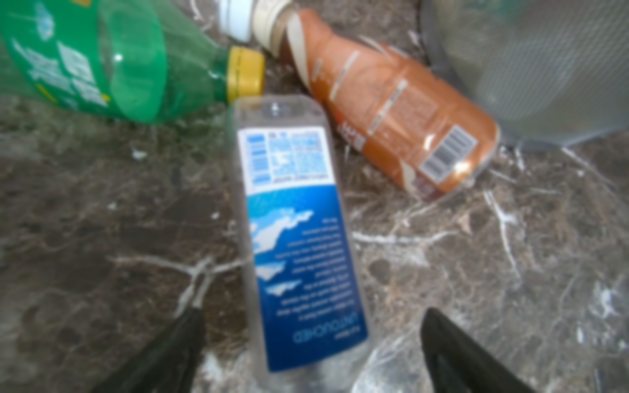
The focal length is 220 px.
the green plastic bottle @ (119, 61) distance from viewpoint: 92 mm
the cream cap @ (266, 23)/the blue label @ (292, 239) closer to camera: the blue label
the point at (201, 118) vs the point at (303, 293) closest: the point at (303, 293)
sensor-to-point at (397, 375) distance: 140 mm
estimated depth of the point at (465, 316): 160 mm
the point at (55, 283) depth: 111 mm
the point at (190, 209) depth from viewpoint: 133 mm
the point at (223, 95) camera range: 119 mm
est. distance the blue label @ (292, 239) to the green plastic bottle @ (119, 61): 101 mm
